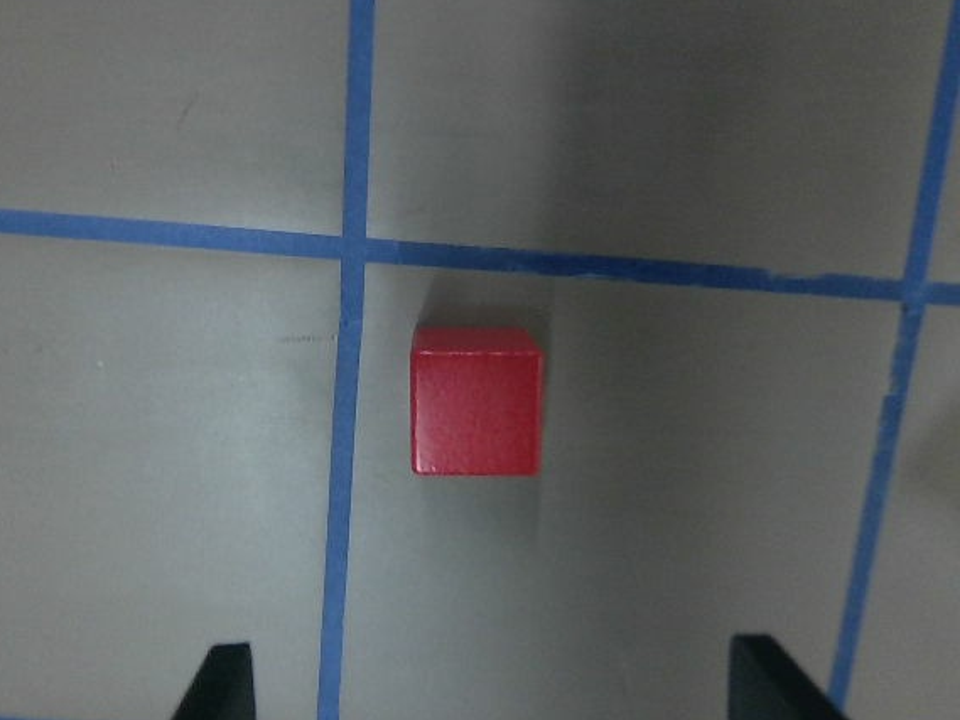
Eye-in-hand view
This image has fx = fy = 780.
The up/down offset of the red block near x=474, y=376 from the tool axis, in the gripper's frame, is 5 centimetres up.
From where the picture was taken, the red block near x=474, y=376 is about 26 centimetres away.
